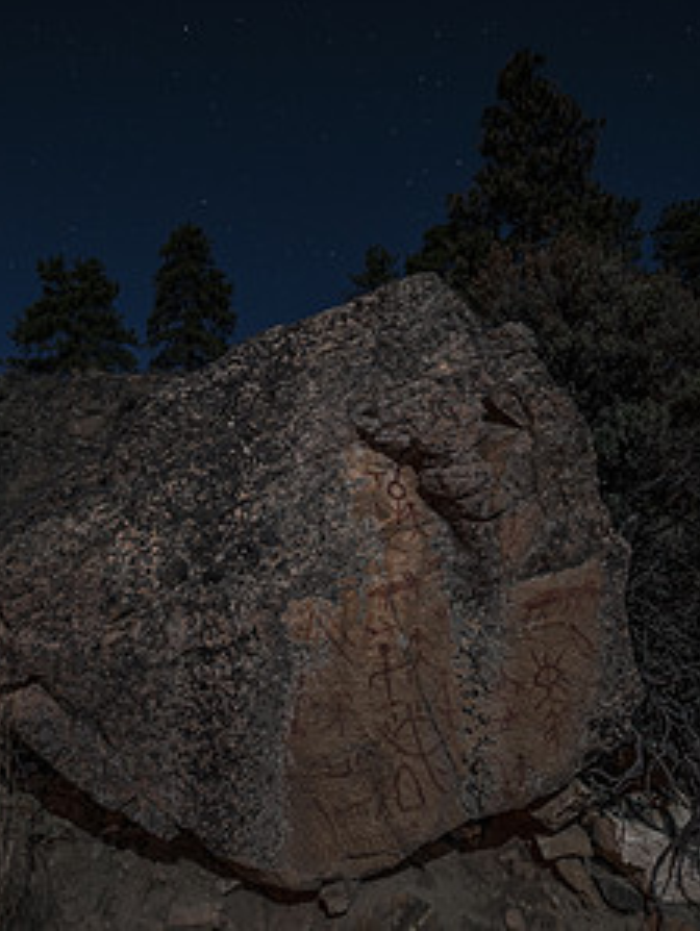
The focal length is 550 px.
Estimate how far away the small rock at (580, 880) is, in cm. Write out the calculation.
Endpoints: (555, 861), (600, 906)
True size ≈ 28.8 cm
Size in pixels = √((600 - 555)² + (906 - 861)²) = 64 px
Depth = focal length × true size / size in pixels = 550 × 28.8 / 64 = 247.5 cm
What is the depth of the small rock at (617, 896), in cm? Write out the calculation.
Endpoints: (591, 874), (640, 911)
True size ≈ 27.4 cm
Size in pixels = √((640 - 591)² + (911 - 874)²) = 61 px
Depth = focal length × true size / size in pixels = 550 × 27.4 / 61 = 247.0 cm
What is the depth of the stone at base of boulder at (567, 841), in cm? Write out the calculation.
Endpoints: (538, 851), (590, 838)
True size ≈ 25.1 cm
Size in pixels = √((590 - 538)² + (851 - 838)²) = 54 px
Depth = focal length × true size / size in pixels = 550 × 25.1 / 54 = 255.6 cm
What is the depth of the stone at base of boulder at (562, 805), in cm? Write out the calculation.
Endpoints: (540, 826), (590, 788)
True size ≈ 30.2 cm
Size in pixels = √((590 - 540)² + (826 - 788)²) = 63 px
Depth = focal length × true size / size in pixels = 550 × 30.2 / 63 = 263.7 cm
